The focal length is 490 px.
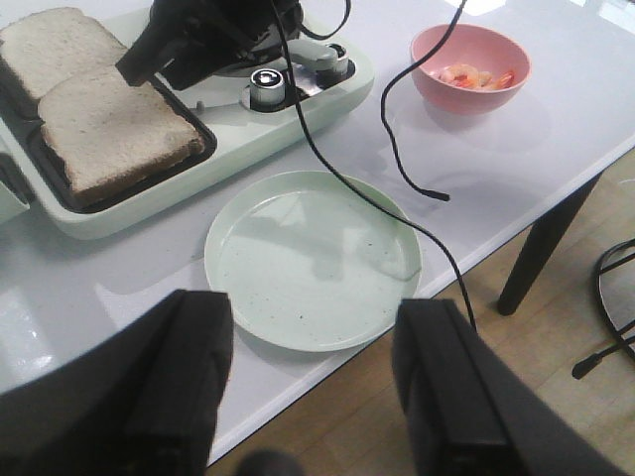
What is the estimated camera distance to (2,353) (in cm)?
36.5

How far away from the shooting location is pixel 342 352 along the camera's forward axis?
1.232 ft

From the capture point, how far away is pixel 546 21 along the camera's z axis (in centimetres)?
72.1

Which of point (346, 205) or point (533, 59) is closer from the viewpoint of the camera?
point (346, 205)

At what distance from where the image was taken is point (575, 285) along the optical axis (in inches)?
55.63

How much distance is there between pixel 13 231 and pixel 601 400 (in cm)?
131.0

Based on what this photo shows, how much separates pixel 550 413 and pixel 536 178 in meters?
0.484

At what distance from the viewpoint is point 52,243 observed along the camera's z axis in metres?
0.427

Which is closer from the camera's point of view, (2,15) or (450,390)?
(450,390)

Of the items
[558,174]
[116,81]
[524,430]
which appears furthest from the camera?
[558,174]

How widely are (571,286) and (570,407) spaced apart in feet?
1.187

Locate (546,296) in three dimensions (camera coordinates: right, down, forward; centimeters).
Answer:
(64.2, 22.6, 138.2)

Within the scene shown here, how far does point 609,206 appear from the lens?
5.298 ft

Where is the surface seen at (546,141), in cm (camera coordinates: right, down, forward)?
(25.7, -8.4, 55.2)

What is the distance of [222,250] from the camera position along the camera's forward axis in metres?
0.423

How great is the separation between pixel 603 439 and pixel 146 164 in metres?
1.237

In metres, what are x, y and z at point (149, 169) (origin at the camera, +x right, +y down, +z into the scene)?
(-0.137, -0.038, 0.396)

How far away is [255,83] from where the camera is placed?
455mm

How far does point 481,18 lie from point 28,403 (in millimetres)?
774

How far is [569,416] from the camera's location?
1.174 meters

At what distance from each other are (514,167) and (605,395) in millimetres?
984

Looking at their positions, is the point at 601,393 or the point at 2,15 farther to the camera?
the point at 601,393

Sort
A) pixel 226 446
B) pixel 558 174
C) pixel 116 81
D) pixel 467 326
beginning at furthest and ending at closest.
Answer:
pixel 558 174, pixel 116 81, pixel 226 446, pixel 467 326
